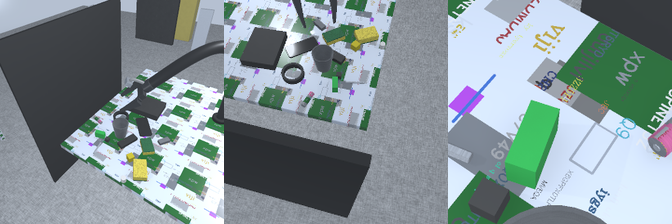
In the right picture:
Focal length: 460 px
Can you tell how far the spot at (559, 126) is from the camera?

Approximately 39.2 centimeters.

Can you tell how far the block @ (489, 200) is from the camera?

Approximately 33.6 centimeters.

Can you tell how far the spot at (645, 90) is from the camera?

Approximately 41.4 centimeters.

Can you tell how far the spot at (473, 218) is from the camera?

Approximately 35.1 centimeters.

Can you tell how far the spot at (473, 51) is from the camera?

Approximately 42.3 centimeters.

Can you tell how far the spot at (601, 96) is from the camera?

Approximately 40.8 centimeters.

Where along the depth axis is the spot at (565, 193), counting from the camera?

Approximately 36.4 centimeters.

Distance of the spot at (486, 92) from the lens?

Approximately 40.3 centimeters.

